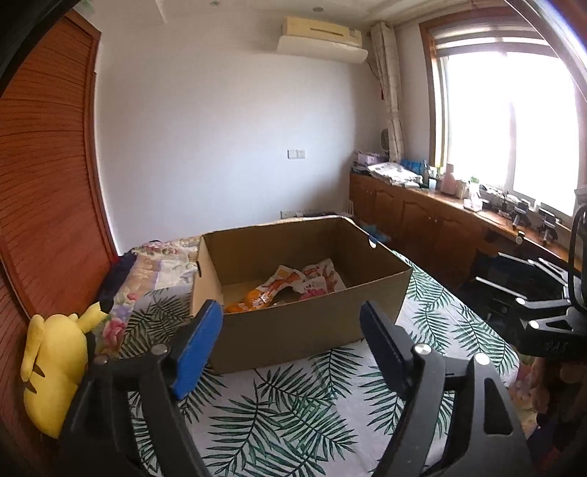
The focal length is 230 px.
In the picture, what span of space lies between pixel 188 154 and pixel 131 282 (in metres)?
1.380

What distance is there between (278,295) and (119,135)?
2120 millimetres

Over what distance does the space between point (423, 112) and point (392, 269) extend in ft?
6.413

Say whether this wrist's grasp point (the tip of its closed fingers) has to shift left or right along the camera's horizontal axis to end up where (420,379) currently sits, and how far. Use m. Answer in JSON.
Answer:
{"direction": "right", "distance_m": 0.043}

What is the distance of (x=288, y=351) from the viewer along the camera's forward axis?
0.285 metres

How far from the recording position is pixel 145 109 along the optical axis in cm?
140.5

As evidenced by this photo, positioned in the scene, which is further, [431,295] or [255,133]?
[255,133]

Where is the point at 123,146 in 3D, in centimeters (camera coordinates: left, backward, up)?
(152.0, -147.0, 88.5)

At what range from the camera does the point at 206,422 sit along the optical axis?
200 mm

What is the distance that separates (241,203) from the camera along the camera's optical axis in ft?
6.812

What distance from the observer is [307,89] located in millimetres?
1765

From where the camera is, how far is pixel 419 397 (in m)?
0.049

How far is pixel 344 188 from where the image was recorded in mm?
2320

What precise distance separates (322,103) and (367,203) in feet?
3.520

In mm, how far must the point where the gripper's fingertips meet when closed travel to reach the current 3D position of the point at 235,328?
137

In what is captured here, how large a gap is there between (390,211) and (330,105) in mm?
1187

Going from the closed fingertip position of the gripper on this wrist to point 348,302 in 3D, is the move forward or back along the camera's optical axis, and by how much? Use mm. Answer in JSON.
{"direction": "forward", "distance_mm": 142}

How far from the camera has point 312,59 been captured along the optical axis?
1628 mm

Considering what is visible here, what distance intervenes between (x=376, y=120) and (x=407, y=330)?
2403 millimetres

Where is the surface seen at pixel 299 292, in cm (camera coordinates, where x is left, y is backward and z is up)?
(-1.5, -42.3, -9.2)

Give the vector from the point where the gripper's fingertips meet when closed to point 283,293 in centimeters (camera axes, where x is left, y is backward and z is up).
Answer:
(1.7, -29.9, -6.1)

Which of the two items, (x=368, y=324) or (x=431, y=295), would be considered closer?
(x=368, y=324)

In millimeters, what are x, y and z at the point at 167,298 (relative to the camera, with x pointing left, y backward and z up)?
(265, -419, -116)

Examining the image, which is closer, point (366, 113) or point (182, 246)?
point (182, 246)

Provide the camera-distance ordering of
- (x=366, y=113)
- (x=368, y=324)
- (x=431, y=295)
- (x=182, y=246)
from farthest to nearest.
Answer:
(x=366, y=113), (x=182, y=246), (x=431, y=295), (x=368, y=324)

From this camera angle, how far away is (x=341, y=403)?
23.2 centimetres

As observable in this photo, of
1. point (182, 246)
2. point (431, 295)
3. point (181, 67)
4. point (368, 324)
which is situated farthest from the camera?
point (181, 67)
